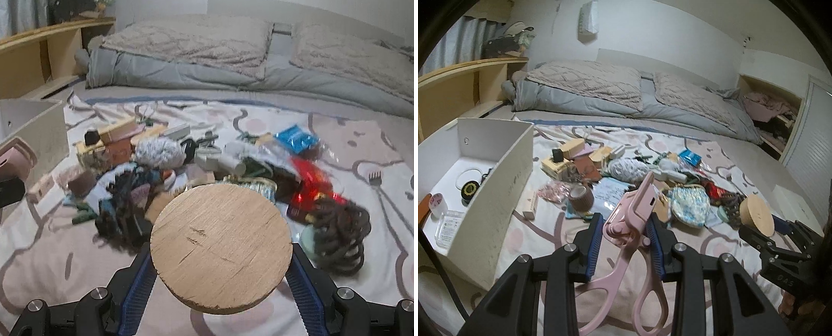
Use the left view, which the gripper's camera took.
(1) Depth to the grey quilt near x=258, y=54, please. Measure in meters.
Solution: About 0.803 m
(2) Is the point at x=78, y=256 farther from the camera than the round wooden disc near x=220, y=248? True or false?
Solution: True
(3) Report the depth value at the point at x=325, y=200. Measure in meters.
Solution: About 0.230 m
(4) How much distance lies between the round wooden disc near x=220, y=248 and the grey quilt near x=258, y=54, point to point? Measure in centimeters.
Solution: About 86.8 cm
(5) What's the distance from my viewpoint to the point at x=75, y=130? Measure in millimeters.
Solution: About 522 mm
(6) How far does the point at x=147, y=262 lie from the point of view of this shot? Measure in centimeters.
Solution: About 9.5 cm
